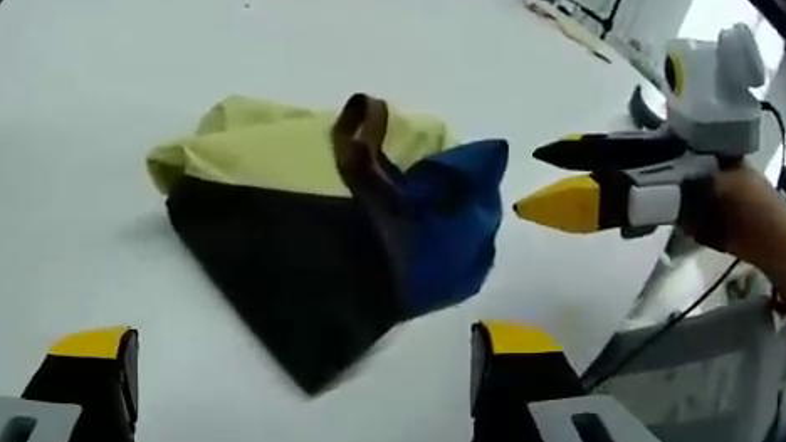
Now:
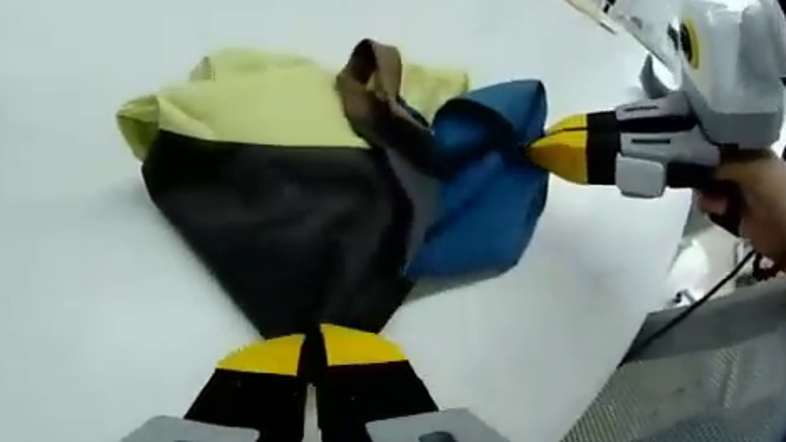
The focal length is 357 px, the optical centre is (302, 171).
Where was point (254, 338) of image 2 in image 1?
[258, 348]
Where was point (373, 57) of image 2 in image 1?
[363, 112]
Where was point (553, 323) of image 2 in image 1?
hidden
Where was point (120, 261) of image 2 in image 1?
[145, 282]
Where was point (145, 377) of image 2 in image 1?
[166, 379]
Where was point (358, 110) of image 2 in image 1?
[347, 163]
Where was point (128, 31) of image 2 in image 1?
[144, 70]
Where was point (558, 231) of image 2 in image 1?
[531, 261]
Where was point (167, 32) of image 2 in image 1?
[180, 74]
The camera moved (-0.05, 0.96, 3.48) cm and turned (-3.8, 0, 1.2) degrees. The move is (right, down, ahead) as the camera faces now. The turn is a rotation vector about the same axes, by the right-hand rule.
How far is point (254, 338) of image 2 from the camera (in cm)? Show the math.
Same point in image 1: (258, 348)
Lens distortion: too large to triangulate
Depth ≈ 14.7 cm
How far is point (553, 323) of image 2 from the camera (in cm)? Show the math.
Same point in image 1: hidden, so can't triangulate
Depth ≈ 16.5 cm
